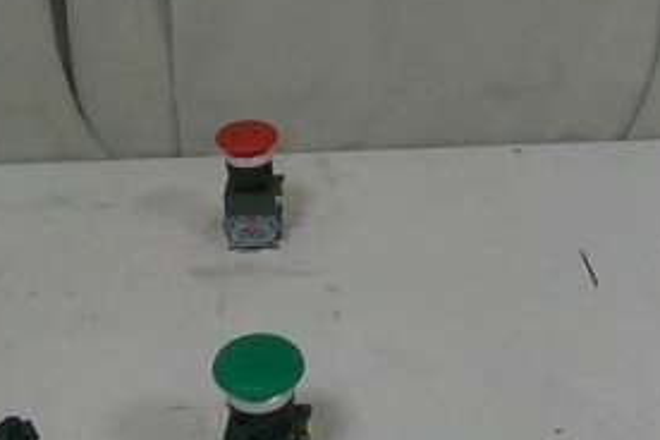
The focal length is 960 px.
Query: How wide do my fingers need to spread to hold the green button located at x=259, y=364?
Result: Looks like 3.7 cm.
